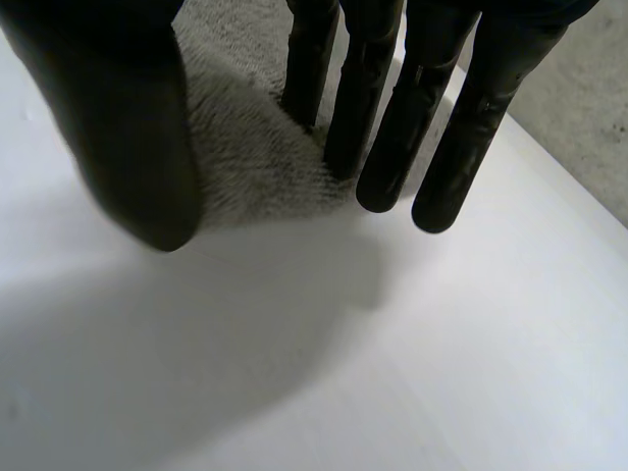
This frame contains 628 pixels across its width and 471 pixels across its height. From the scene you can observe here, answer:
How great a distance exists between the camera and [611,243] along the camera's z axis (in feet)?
1.436

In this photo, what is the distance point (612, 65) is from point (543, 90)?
79mm

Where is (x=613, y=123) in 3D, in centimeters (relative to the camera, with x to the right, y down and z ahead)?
(38.8, -14.5, 52.0)

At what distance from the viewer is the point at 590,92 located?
0.529 metres

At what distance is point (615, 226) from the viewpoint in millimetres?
492

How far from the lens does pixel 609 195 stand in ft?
1.755

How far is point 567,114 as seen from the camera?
0.551m

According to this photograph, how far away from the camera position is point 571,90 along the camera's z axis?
0.543 metres

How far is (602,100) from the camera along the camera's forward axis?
1.717 feet

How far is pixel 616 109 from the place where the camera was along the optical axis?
1.691 ft

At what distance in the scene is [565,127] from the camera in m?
0.556

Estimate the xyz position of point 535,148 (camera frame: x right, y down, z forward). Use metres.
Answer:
(0.300, -0.118, 0.543)

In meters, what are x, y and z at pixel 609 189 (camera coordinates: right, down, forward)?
(0.393, -0.062, 0.535)
